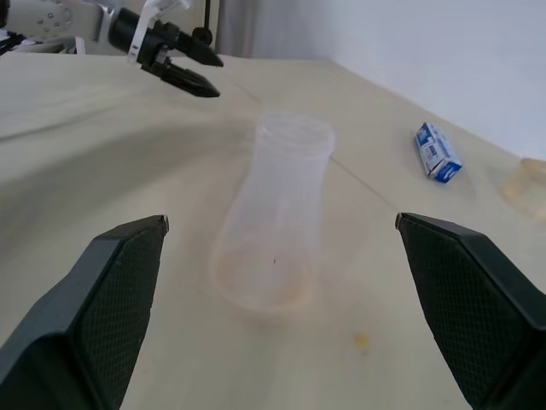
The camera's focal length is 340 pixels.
the depth at the point at (472,349), in inches?
Roughly 2.7 inches.

the depth at the point at (14,127), in inches?
Roughly 15.0 inches.

the depth at the point at (492,371), in inches?
Roughly 2.5 inches.

the depth at the point at (518,187), in inches?
Roughly 18.7 inches.

the depth at the point at (206,237), in inches?
Roughly 11.7 inches.

the depth at the point at (110,320), in inches?
Roughly 2.5 inches.

